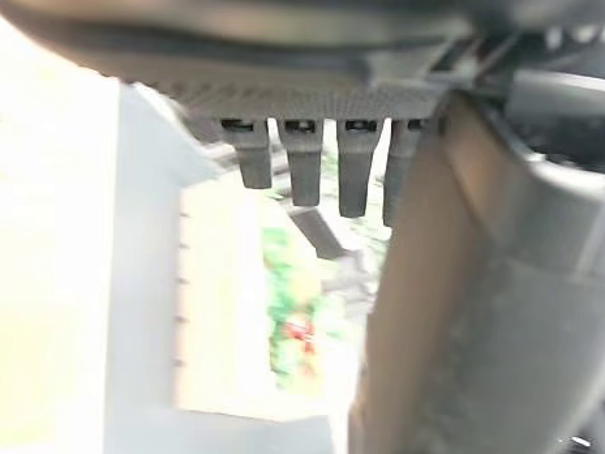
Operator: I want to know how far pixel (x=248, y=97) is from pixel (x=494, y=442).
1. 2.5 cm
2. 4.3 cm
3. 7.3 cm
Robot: 3
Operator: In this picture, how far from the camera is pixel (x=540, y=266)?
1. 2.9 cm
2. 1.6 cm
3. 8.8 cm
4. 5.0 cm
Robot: 4
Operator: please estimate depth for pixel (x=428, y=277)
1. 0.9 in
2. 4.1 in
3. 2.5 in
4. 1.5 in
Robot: 3
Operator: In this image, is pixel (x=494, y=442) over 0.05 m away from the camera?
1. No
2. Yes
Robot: 2
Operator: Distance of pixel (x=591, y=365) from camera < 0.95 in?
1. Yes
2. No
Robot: 2
